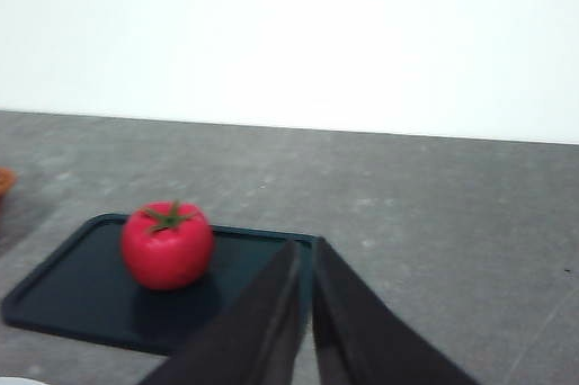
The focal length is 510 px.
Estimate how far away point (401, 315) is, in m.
0.43
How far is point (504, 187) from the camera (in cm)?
61.8
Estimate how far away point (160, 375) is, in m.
0.07
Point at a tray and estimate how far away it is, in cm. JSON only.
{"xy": [70, 297], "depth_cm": 45.5}
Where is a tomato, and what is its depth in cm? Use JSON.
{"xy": [167, 244], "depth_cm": 43.2}
